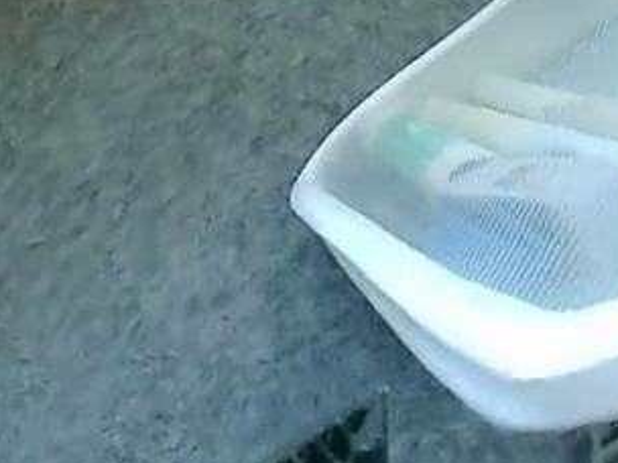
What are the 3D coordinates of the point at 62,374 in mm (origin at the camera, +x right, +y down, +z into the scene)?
(-80, 47, 311)

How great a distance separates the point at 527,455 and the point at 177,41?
8.72 inches

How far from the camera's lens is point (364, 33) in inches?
13.35

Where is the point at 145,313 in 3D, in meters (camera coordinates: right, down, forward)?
(-0.054, 0.027, 0.311)

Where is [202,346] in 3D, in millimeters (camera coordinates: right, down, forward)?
(-34, 36, 295)

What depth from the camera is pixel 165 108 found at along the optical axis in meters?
0.358

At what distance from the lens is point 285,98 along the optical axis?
0.337 metres

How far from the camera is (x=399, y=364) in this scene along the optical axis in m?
0.264

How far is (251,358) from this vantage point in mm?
285

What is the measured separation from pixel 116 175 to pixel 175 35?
66 mm

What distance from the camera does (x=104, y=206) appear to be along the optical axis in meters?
0.343

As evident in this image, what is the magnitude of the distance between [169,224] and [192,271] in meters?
0.023

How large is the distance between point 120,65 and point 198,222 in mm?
92

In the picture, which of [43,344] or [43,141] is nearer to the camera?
[43,344]

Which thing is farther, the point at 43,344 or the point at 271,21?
the point at 271,21

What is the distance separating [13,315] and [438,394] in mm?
159

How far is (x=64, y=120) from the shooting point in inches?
14.77

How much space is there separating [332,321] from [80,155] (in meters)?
0.135

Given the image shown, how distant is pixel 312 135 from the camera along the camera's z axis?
323mm

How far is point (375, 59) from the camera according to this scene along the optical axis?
0.331 meters
